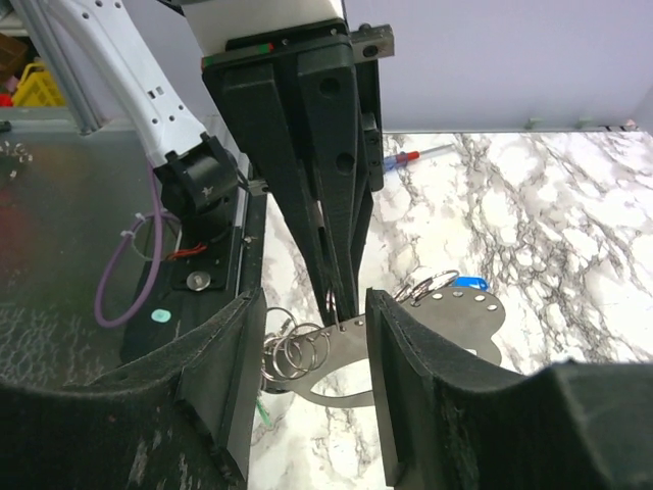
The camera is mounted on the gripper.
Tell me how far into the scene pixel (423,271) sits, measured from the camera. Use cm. about 53.3 cm
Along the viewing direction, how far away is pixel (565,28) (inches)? about 25.8 in
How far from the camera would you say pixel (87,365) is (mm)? about 442 mm
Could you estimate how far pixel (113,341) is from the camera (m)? about 0.461 m
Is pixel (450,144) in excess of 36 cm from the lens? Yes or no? yes
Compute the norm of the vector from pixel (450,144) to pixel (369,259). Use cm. about 30.5 cm
